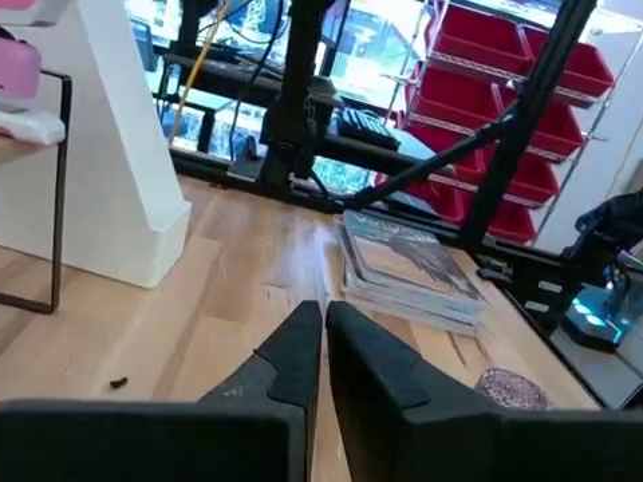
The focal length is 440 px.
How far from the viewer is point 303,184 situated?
0.764m

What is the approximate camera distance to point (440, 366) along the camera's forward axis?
0.406 metres

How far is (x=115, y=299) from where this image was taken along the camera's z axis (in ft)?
1.135

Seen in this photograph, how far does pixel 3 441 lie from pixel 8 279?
371 mm

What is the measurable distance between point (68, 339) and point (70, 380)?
0.041 meters

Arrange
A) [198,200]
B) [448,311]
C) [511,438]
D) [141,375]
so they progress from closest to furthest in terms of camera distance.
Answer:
1. [511,438]
2. [141,375]
3. [448,311]
4. [198,200]

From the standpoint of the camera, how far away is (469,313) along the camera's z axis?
0.498 metres

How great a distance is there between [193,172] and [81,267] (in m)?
0.341

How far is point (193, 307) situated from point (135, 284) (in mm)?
57

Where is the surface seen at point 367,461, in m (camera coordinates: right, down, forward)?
(0.008, 0.037, 0.073)

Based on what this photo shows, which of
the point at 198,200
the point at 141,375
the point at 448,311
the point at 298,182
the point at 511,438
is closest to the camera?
the point at 511,438

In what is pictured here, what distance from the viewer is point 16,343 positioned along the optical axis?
0.902ft

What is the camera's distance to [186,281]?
398 millimetres

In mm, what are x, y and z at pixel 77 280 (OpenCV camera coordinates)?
(-210, 34, 353)

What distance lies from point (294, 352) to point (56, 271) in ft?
1.001

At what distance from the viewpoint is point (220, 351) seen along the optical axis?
329mm

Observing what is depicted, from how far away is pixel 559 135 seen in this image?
2.655ft

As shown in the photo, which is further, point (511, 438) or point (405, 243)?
point (405, 243)

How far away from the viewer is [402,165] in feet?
2.502

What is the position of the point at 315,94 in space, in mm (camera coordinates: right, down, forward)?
(-11, -231, 685)

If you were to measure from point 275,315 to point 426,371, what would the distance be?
0.333 meters

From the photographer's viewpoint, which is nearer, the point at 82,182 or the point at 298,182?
the point at 82,182

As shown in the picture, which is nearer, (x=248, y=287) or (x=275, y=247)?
(x=248, y=287)
